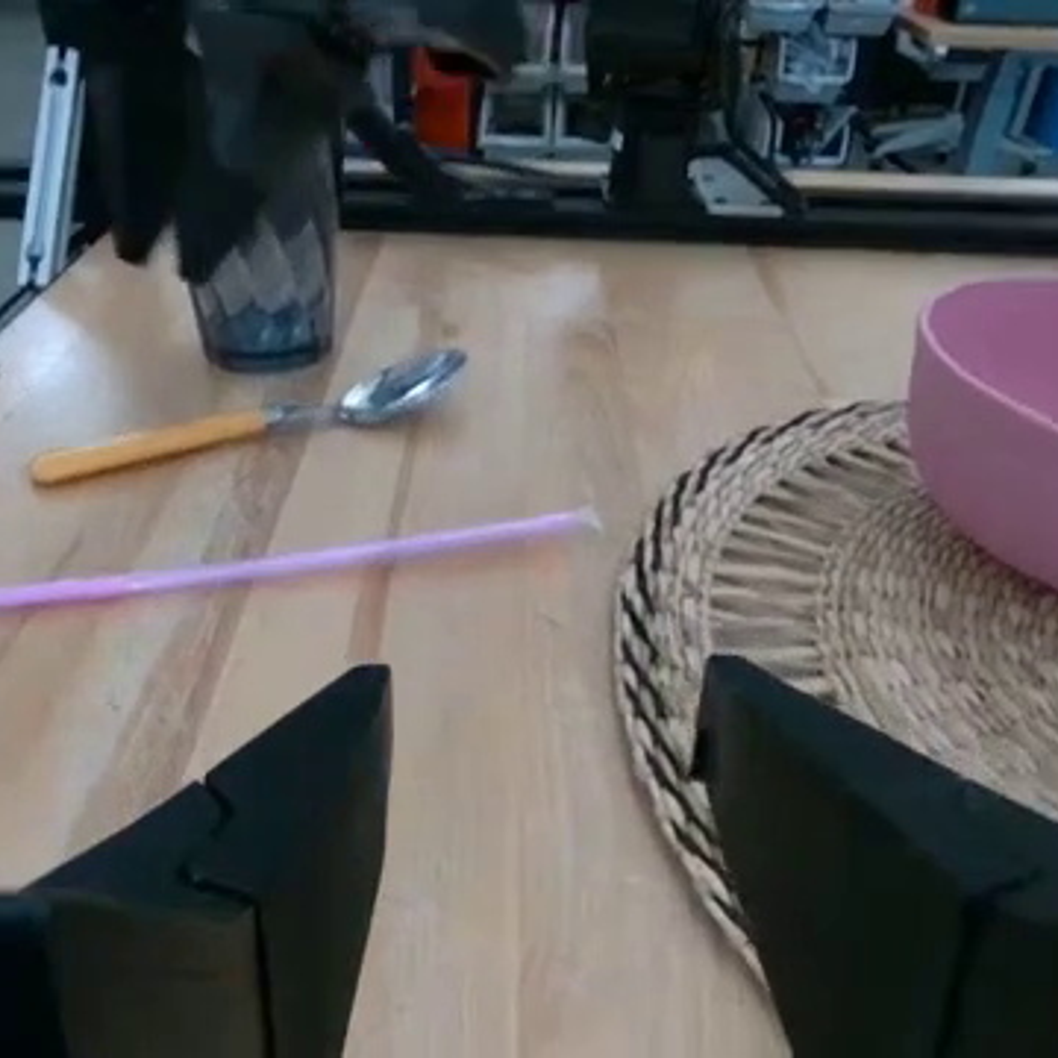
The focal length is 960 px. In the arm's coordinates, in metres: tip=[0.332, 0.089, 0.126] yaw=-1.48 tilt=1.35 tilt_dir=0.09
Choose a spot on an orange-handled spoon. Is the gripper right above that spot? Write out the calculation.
Orange-handled spoon: pixel (236, 427)
Going straight down, the gripper lands: below the picture
Gap right in the picture ≈ -0.103 m
Gap up in the picture ≈ 0.287 m
Picture right, in the arm's axes = (cos(yaw), sin(yaw)) = (cos(-1.48), sin(-1.48)) = (0.091, -0.996)
Picture up, in the arm's axes = (-sin(yaw), cos(yaw)) = (0.996, 0.091)
Move = gap right · picture right + gap up · picture up = -0.103 · (0.091, -0.996) + 0.287 · (0.996, 0.091) = (0.276, 0.129) m
New position = tip + move = (0.332, 0.089) + (0.276, 0.129) = (0.608, 0.218) m
Distance to move = √(0.276² + 0.129²) = 0.305 m
Lined up (within 0.02 m)? 0.305 ≥ 0.02, so no
